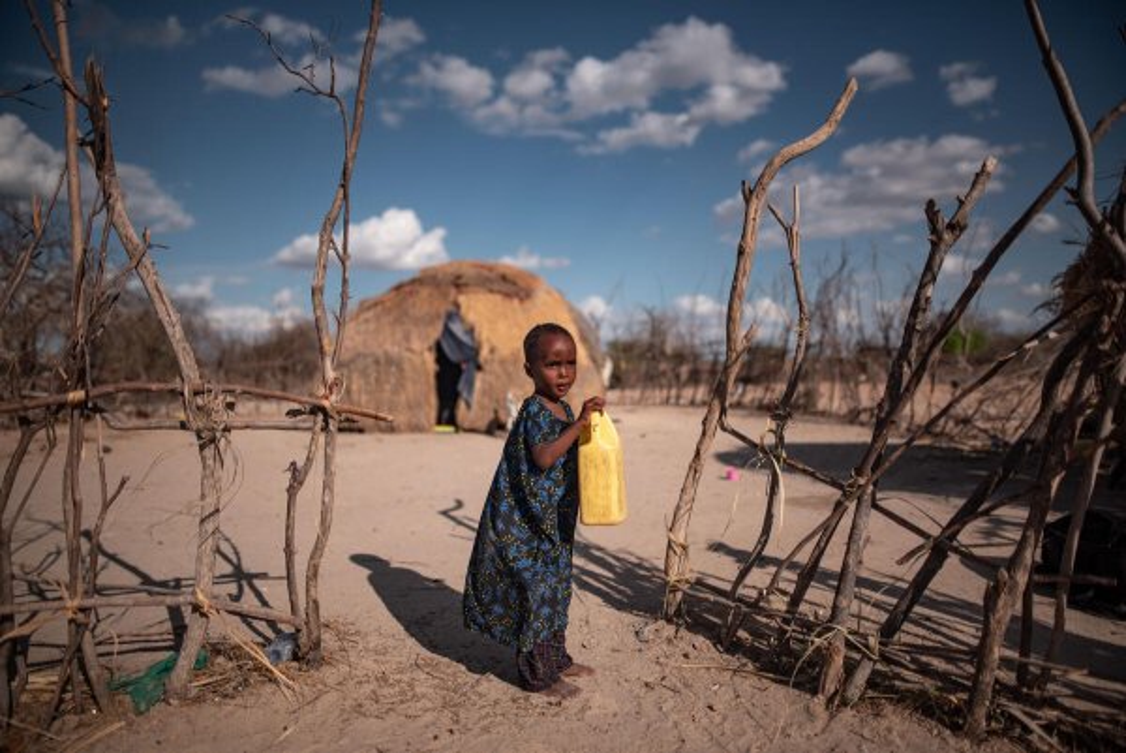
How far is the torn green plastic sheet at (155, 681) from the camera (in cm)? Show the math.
Endpoints: (131, 706), (205, 649)
Physical size ≈ 33.0 cm
Size in pixels = sqrt((205 - 131)^2 + (706 - 649)^2) = 93 px
Focal length ≈ 650 px
Distance from the camera = focal length * physical size / size in pixels = 650 * 33.0 / 93 = 230.6 cm
